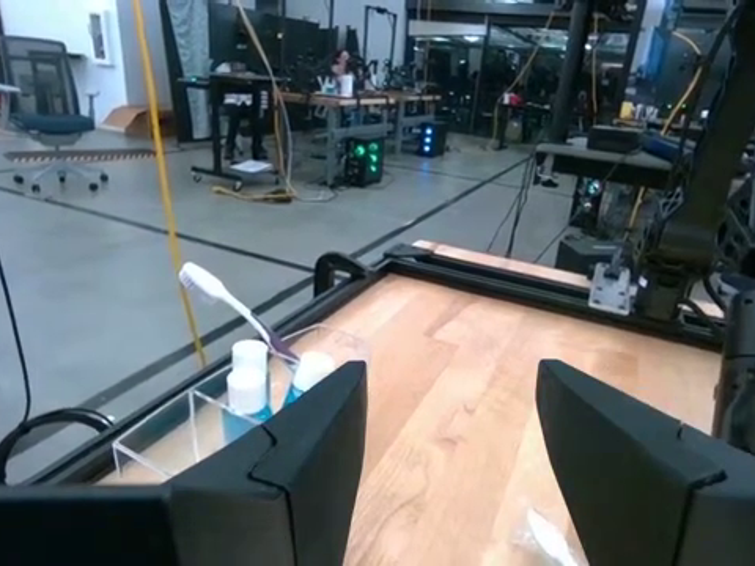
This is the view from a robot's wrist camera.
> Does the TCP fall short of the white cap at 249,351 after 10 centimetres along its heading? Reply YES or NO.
YES
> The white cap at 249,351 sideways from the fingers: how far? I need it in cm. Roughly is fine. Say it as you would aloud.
left by eleven centimetres
